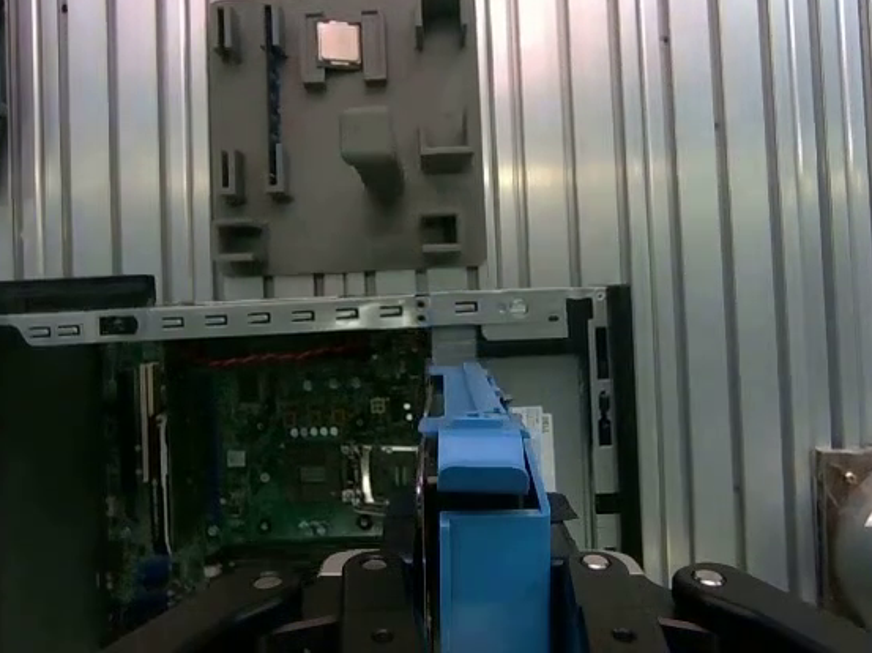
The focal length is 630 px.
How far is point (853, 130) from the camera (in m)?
0.491
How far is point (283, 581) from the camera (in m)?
0.107
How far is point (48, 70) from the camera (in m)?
0.495
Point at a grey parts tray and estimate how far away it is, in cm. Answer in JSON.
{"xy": [347, 136], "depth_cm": 34.4}
